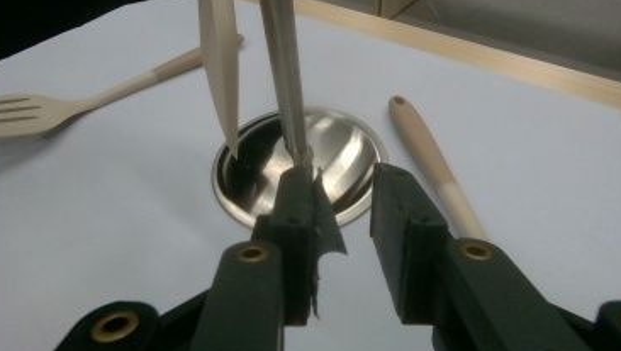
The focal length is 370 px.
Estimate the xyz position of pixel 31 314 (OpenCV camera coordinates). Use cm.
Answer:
(-18.5, 9.2, 24.2)

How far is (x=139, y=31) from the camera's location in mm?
504

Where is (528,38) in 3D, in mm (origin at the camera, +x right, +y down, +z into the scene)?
(943, -595, 1577)

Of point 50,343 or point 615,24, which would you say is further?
point 615,24

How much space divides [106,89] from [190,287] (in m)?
0.286

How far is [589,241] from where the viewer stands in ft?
0.824

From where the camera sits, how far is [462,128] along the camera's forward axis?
0.333 m

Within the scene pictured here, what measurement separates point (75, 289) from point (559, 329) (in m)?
0.287

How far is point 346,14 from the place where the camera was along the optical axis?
0.530m

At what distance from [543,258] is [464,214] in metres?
0.058

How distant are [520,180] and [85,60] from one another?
1.658 feet

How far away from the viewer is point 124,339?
0.055m

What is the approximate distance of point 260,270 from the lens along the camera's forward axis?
0.068m

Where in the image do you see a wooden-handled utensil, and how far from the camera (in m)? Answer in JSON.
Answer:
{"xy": [431, 158], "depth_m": 0.288}

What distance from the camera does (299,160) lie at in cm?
30.5

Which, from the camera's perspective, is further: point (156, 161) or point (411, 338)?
point (156, 161)

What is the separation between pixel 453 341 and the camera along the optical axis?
6.7 cm

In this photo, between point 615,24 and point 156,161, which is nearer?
point 156,161
